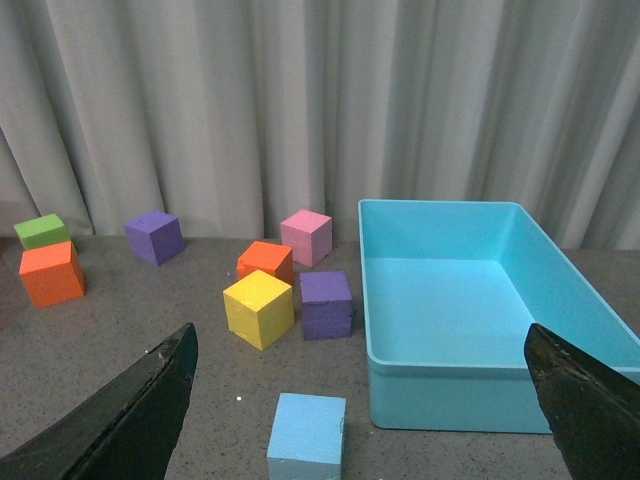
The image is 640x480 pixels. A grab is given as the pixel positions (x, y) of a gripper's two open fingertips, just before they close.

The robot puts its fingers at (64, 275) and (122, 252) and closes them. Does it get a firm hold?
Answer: No

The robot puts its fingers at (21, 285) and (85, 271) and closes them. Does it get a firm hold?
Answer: Yes

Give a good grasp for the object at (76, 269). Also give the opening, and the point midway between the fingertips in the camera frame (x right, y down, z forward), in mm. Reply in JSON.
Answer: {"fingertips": [[20, 282], [87, 264]], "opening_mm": 83, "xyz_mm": [-378, 41, 562]}

